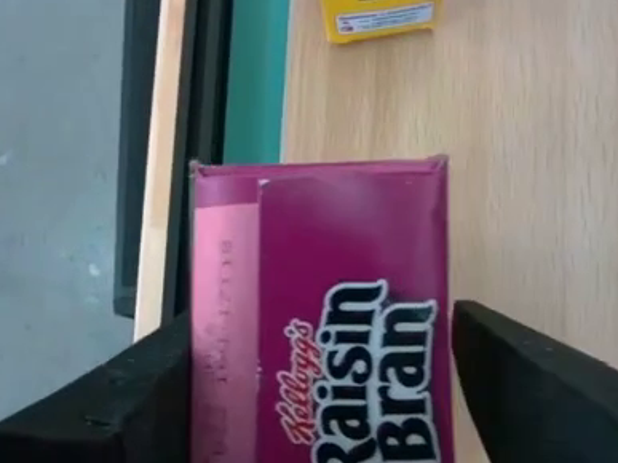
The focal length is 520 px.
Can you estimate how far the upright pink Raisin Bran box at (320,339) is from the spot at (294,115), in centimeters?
15.1 cm
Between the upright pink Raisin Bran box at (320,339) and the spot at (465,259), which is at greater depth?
The spot at (465,259)
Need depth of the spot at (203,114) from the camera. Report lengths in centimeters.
24.8 cm
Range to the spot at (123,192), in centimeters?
59.4 cm
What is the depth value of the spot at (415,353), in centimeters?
7.1 cm
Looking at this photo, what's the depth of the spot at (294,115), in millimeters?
210 mm
